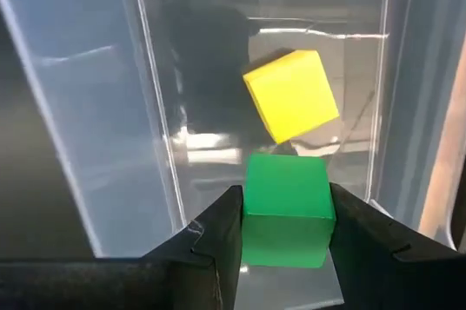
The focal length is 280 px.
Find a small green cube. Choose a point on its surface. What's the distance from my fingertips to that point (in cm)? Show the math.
Where the fingertips would meet: pixel (289, 200), depth: about 10.9 cm
Small green cube: pixel (287, 193), depth: about 9.4 cm
Ahead = object depth - fingertip depth = 9.4 - 10.9 = -1.5 cm
Right of the fingertips: about -0.2 cm
Down from the fingertips: about -0.5 cm
Straight-line distance = sqrt(ahead^2 + right^2 + down^2) = sqrt((-1.5)^2 + (-0.2)^2 + (-0.5)^2) = 1.6 cm
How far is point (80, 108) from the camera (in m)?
0.16
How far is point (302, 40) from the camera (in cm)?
15.5
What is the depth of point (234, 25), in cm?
14.7
